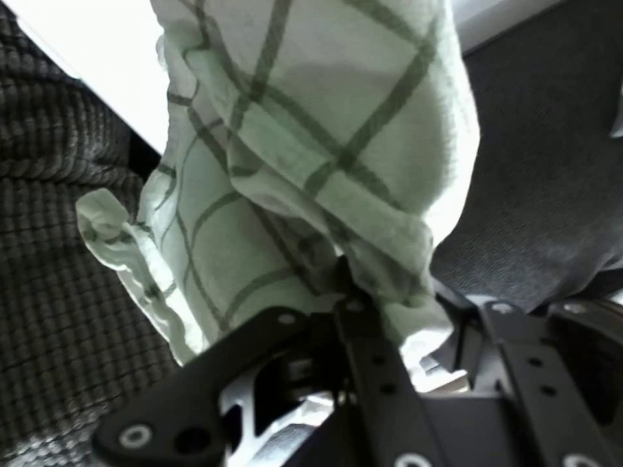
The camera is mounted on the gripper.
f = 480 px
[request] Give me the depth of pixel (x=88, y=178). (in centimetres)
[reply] Roughly 41.6 centimetres.
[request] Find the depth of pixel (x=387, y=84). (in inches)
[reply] Estimated at 5.0 inches.
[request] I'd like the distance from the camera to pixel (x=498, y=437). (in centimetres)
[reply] The camera is 8.5 centimetres from pixel (x=498, y=437).
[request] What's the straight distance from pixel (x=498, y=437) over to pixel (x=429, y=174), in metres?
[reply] About 0.069 metres, straight-line.
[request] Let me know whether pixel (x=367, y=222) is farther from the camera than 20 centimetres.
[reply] no
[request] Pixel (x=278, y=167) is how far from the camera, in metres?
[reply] About 0.138 metres.
